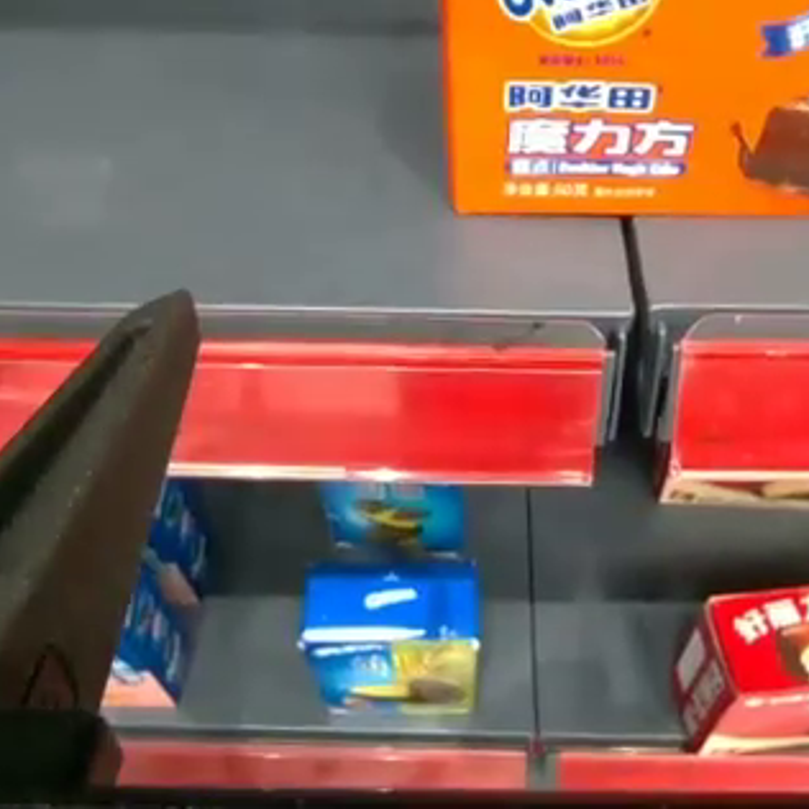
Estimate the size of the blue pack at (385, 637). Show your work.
Physical size ≈ 9.9 cm
Edges: (300, 637), (477, 637)
Size in the image = 477 - 300 = 177 px
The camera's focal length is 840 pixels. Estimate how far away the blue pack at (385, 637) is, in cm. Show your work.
Depth = focal length · physical size / size in the image = 840 · 9.9 / 177 = 47.0 cm
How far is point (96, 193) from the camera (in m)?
0.26
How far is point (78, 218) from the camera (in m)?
0.25
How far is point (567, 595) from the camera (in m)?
0.60
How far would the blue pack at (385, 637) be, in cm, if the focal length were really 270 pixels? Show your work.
Depth = focal length · physical size / size in the image = 270 · 9.9 / 177 = 15.1 cm
